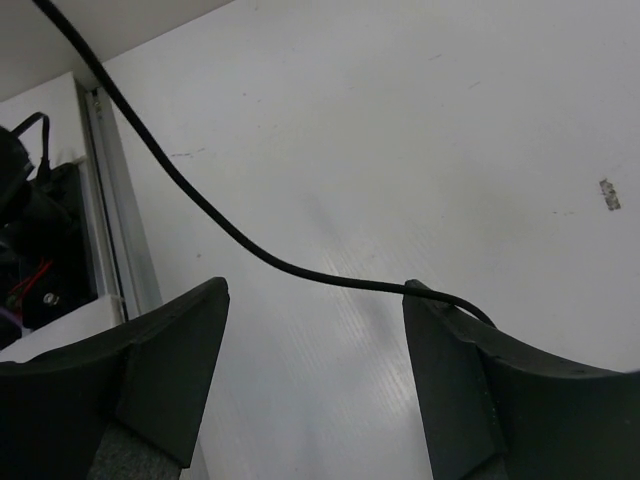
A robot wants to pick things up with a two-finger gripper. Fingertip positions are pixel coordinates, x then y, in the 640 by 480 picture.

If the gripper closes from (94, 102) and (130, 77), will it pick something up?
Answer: Yes

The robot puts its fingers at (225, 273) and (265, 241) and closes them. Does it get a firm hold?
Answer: No

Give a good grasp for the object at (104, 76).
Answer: [[167, 186], [190, 173]]

